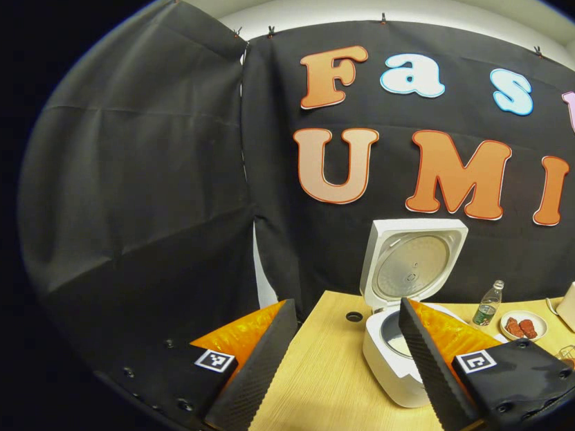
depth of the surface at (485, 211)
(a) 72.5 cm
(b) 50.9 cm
b
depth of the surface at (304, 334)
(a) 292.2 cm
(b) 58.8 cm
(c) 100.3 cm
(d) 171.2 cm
b
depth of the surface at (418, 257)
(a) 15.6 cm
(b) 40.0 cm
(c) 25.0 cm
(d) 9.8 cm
b
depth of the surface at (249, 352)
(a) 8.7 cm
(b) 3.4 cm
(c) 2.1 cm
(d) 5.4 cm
a
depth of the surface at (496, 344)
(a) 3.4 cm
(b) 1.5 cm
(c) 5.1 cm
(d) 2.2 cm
c
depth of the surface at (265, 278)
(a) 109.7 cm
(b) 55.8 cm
a
